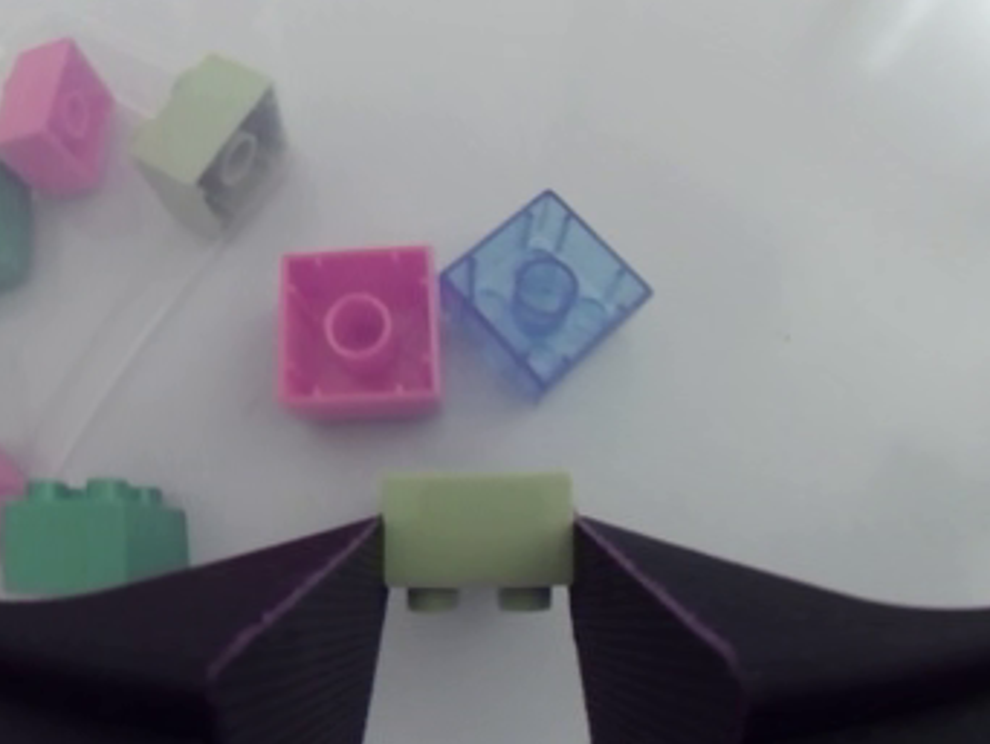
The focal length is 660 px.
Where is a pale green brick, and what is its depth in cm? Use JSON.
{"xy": [479, 513], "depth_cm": 10.0}
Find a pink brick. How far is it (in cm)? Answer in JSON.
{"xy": [357, 331], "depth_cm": 13.1}
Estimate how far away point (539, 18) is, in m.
0.18
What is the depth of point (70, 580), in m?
0.10
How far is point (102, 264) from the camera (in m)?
0.15
